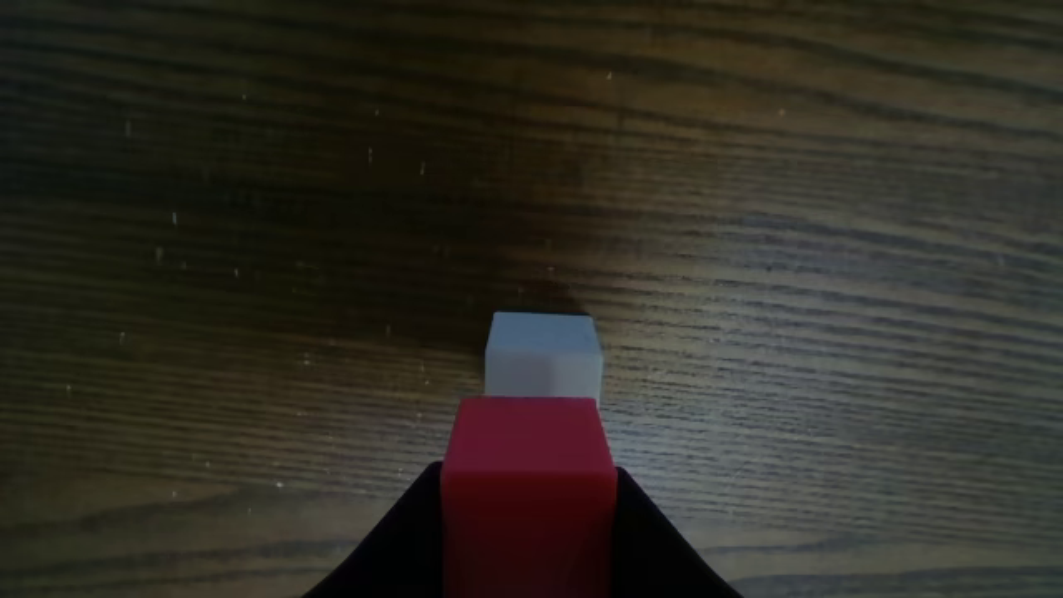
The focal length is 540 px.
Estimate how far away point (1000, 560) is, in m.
0.162
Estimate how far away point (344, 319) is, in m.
0.144
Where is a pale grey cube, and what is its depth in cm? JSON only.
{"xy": [543, 356], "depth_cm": 11.7}
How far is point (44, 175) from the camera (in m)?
0.135
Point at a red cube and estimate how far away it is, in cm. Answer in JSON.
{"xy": [530, 474], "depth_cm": 7.7}
